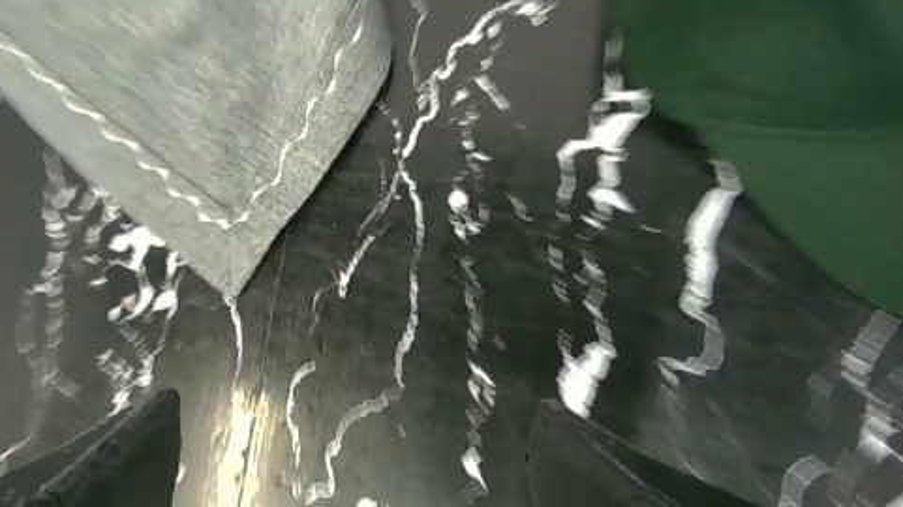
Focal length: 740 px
- distance left right from fingers to the cloth at (177, 19)?
- 6.6 centimetres left.
- I need to center on the green cap at (778, 2). Shift left or right?
- Right for the green cap at (778, 2).
